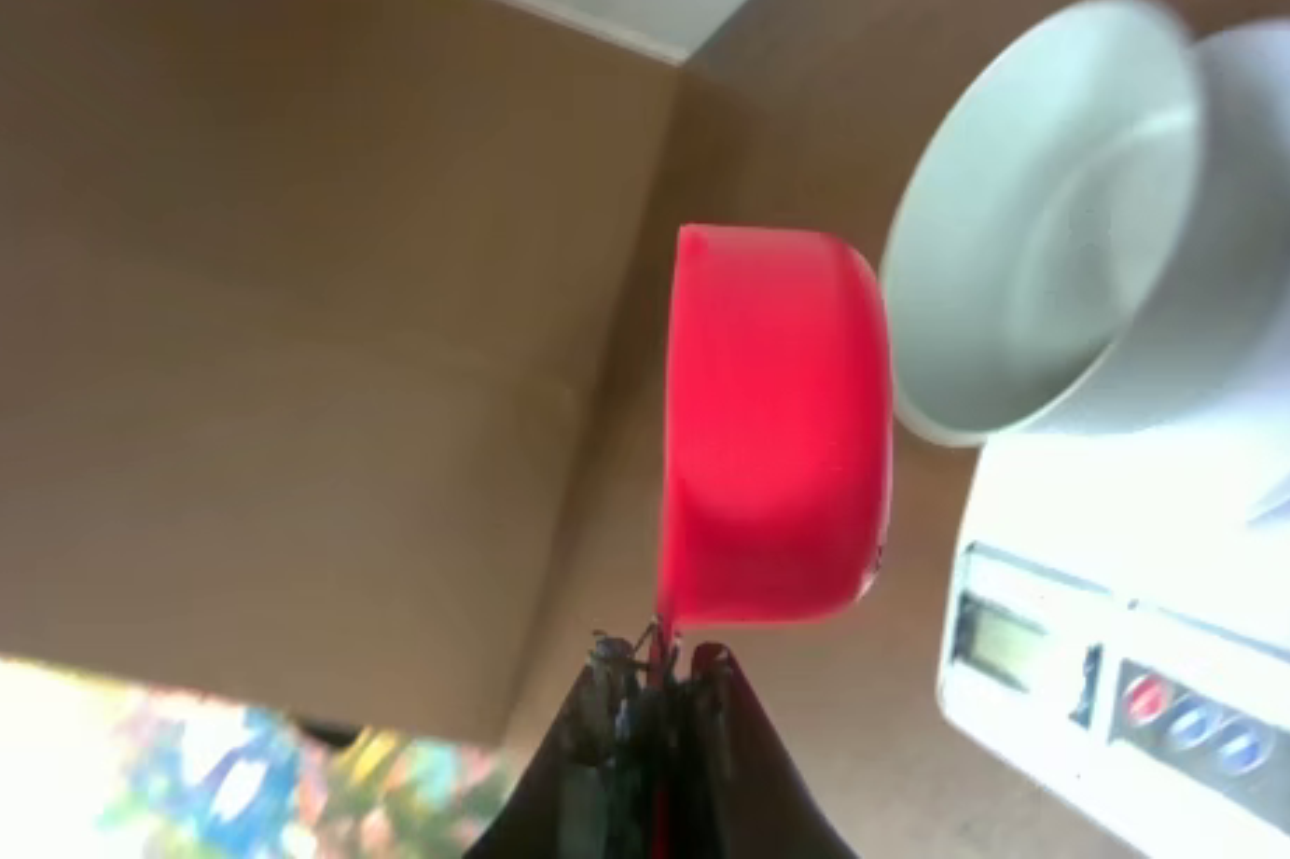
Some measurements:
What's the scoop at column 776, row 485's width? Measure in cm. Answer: My estimate is 2.3 centimetres.
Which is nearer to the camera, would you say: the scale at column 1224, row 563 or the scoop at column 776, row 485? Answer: The scoop is the nearer one.
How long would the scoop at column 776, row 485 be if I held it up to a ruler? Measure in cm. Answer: Estimated 4.5 centimetres.
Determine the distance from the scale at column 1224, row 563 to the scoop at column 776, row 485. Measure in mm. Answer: Around 186 millimetres, point to point.
